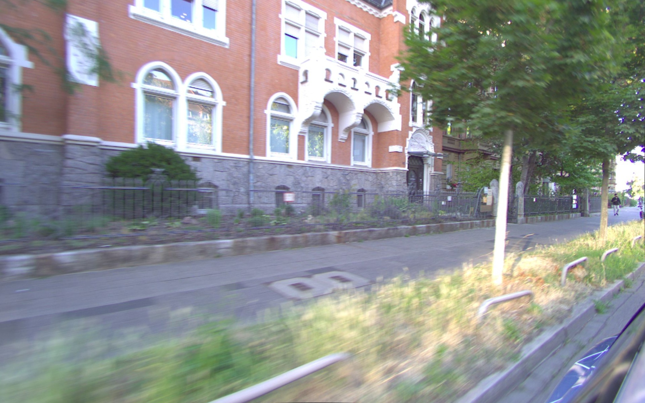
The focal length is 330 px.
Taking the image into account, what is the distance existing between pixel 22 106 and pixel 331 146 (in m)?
11.1

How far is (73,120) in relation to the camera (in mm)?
9148

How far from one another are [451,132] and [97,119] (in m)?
10.2

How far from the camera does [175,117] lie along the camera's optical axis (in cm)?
1164

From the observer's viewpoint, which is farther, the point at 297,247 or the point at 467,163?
the point at 467,163

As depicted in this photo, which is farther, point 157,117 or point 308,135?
point 308,135

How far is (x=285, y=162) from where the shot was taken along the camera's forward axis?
47.0 ft

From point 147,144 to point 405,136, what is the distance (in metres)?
12.7

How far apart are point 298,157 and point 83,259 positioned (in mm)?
10533

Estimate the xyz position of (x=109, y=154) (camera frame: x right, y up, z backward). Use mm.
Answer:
(-6418, 1284, -10227)

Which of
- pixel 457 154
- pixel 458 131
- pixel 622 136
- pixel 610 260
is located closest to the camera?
pixel 458 131

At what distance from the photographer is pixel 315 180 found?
1533cm

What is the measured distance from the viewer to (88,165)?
30.7 feet

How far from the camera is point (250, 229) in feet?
26.1

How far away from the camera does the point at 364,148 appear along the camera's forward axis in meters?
18.1

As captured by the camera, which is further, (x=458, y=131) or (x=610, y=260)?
(x=610, y=260)

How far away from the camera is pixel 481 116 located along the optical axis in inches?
170

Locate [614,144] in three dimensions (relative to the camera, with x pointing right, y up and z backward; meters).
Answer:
(7.19, 1.24, -8.09)

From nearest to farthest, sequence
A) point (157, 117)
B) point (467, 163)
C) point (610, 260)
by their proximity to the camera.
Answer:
1. point (610, 260)
2. point (157, 117)
3. point (467, 163)

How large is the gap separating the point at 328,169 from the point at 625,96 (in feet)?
34.7

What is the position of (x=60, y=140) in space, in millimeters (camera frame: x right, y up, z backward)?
(-7291, 1550, -9442)

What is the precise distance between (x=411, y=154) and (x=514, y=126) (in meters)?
14.2

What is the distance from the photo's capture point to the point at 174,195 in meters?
9.10
